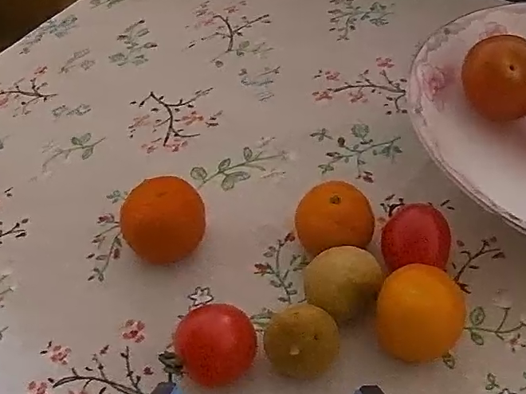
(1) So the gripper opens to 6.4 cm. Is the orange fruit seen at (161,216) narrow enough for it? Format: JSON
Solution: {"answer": true}
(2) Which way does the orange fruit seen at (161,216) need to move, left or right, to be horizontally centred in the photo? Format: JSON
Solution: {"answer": "right"}
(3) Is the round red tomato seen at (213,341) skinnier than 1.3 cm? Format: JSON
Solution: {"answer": false}
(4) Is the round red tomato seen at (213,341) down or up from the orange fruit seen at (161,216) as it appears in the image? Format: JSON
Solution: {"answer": "down"}
